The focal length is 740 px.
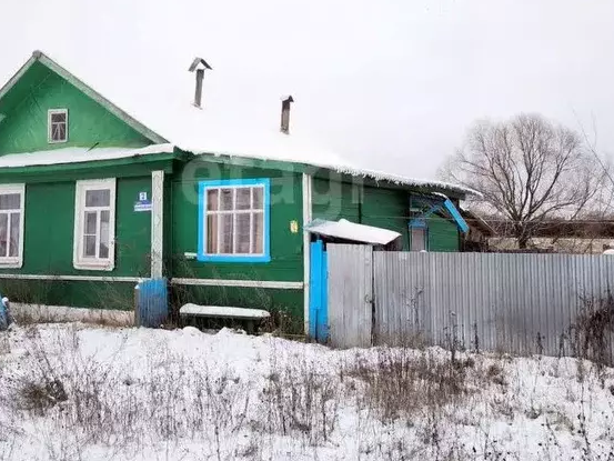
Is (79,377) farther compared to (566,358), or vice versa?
(566,358)

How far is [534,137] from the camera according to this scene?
135 feet

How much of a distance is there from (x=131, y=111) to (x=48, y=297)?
4.23 m

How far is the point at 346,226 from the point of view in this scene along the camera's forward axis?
41.2 ft

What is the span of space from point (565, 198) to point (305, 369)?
34.7 meters

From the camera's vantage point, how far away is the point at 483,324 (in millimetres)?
10536

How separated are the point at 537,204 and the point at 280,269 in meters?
31.3

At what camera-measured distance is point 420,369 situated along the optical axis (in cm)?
840

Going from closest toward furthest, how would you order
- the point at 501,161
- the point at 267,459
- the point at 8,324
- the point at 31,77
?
the point at 267,459, the point at 8,324, the point at 31,77, the point at 501,161

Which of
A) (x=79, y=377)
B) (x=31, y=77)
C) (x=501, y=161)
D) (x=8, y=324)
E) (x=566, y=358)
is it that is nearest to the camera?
(x=79, y=377)

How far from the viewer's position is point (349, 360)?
9681 mm

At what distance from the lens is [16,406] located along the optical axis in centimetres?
706

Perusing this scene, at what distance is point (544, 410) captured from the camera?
7015mm

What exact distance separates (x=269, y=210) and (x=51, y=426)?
665 centimetres

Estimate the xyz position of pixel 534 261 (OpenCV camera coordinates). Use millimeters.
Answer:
(3042, 406, 10063)

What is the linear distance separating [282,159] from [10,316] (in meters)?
5.88

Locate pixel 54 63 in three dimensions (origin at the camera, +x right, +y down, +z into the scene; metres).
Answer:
(-5.05, -3.33, 14.33)

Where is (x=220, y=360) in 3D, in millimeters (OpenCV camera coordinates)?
(-1135, 1682, 9661)

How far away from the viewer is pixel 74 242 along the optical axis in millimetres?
14386

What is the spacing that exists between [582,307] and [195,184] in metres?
6.84

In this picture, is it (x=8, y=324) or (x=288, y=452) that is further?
(x=8, y=324)

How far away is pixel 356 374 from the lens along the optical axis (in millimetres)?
8512

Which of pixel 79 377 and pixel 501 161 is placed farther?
pixel 501 161
